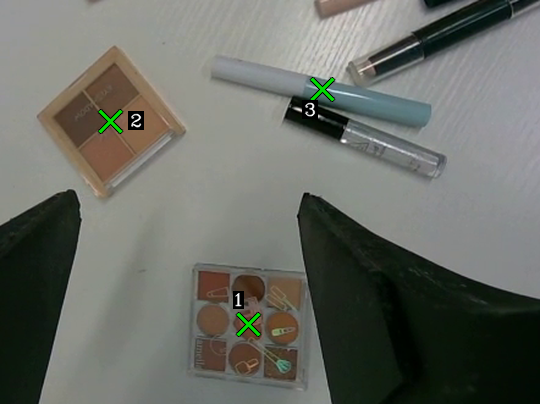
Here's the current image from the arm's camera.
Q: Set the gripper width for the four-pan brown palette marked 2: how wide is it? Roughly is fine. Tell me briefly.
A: Approximately 3in.
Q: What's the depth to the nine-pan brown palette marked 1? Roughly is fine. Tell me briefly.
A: Roughly 11in.
